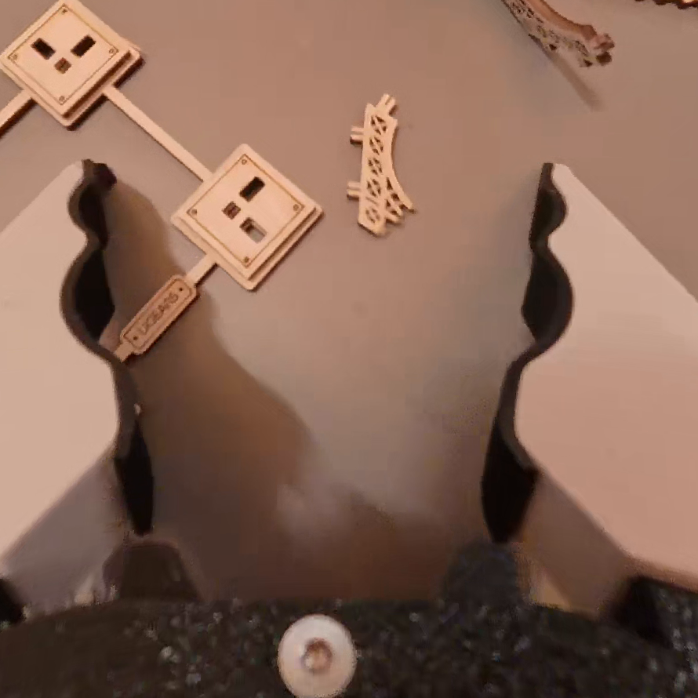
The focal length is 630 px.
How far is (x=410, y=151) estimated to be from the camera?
0.145 m

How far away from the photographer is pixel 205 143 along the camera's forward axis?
0.470ft

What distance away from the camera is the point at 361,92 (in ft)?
0.476

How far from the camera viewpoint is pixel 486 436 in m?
0.145

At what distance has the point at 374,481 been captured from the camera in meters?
0.143

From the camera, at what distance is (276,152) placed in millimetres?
144

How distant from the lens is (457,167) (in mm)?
146

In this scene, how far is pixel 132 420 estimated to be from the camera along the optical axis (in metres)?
0.077

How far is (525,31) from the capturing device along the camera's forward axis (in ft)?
0.482
